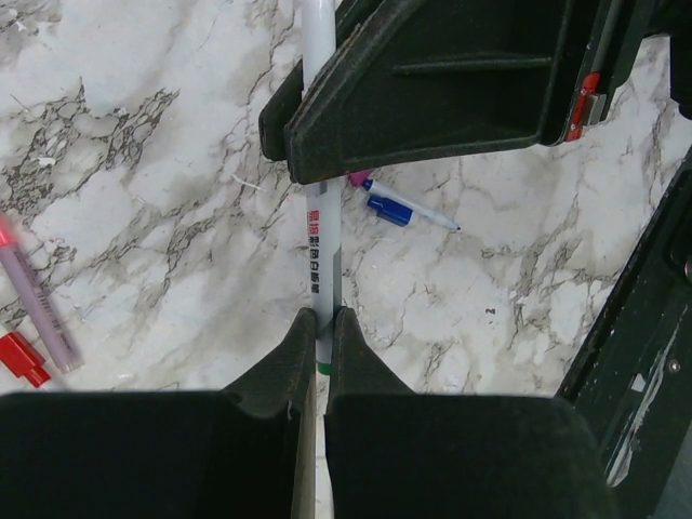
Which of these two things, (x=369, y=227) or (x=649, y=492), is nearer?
(x=369, y=227)

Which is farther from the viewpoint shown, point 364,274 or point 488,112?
point 364,274

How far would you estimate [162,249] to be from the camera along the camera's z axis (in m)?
0.273

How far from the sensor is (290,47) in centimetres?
31.3

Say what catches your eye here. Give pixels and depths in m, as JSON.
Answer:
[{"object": "blue cap", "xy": [403, 212], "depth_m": 0.316}, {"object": "white pen", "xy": [322, 238], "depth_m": 0.130}]

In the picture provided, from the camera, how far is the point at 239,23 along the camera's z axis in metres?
0.303

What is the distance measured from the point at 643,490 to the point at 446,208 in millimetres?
307

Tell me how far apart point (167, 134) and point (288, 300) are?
137mm

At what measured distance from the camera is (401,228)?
32.7 centimetres

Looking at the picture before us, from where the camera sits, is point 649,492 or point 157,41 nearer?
point 157,41

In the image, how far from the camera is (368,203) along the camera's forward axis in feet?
1.032

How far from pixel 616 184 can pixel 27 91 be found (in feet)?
1.564

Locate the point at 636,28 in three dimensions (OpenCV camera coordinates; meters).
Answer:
(0.080, -0.066, 0.117)

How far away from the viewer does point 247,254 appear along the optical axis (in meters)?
0.289

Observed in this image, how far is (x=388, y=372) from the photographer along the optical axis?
8.9 cm

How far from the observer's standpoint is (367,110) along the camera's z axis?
0.355 ft

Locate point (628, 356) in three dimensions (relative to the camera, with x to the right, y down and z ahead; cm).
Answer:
(25.7, 8.4, 38.5)

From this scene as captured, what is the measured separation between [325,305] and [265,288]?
0.160 metres
